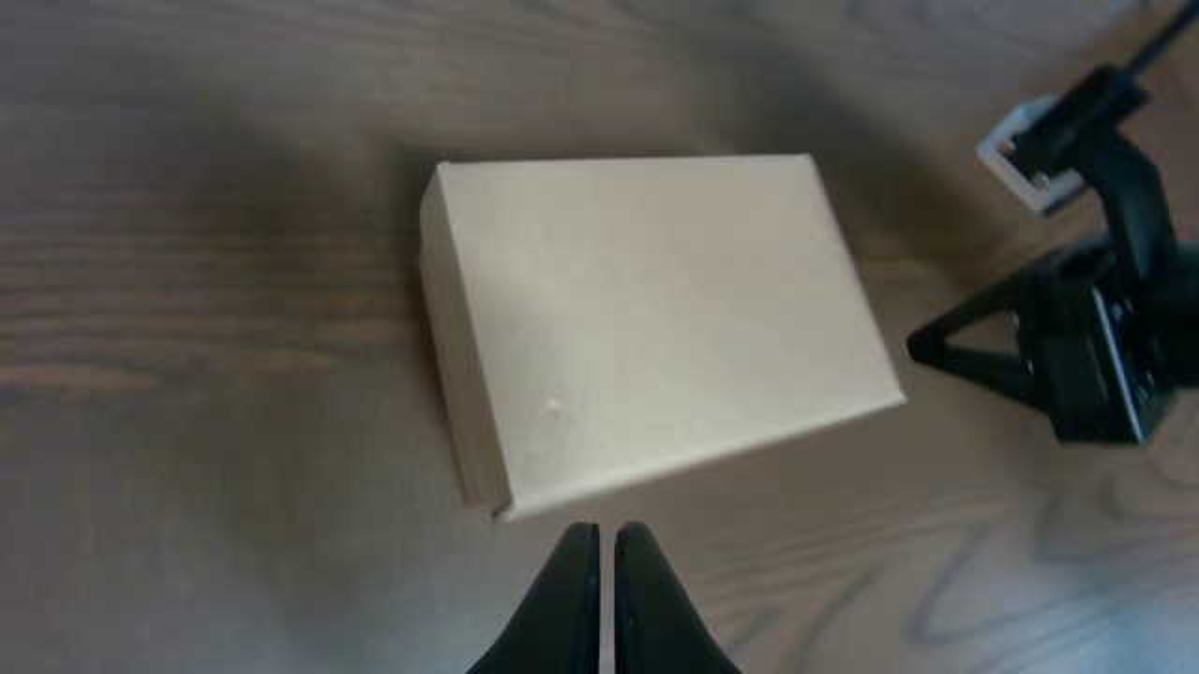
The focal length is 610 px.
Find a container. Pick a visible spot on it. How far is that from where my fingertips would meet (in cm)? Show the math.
Where the fingertips would meet: pixel (598, 553), depth ~ 9.5 cm
Container: pixel (654, 321), depth ~ 24.9 cm
Ahead = object depth - fingertip depth = 24.9 - 9.5 = 15.4 cm
Right of the fingertips ~ 2.1 cm
Down from the fingertips ~ -4.1 cm
Total distance = sqrt(ahead**2 + right**2 + down**2) = sqrt(15.4**2 + 2.1**2 + (-4.1)**2) = 16.1 cm
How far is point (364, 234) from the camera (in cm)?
32.1
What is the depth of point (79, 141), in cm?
28.4
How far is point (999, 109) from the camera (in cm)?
58.8
